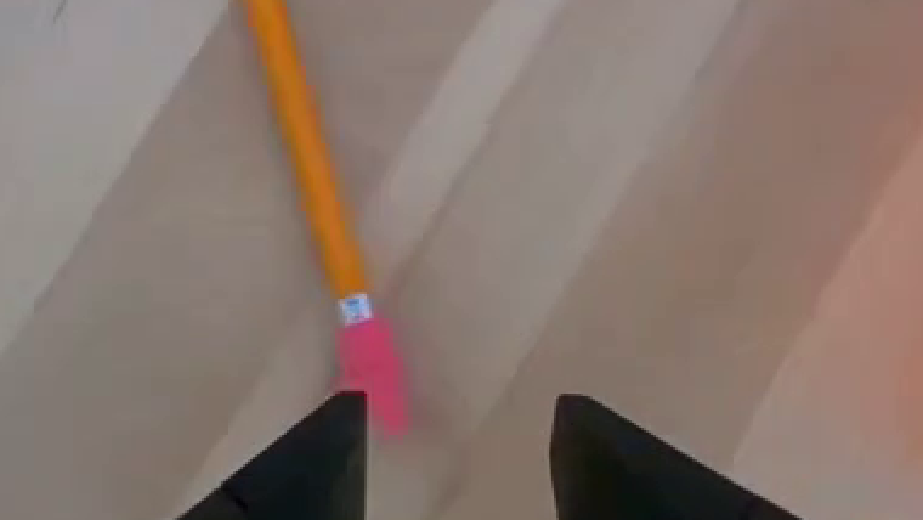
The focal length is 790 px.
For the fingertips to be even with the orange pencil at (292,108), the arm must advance 72 millimetres.
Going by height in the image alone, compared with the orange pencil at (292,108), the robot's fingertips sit lower.
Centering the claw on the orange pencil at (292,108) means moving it 31 millimetres to the left and 36 millimetres up.
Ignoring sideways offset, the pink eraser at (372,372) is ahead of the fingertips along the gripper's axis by 52 millimetres.
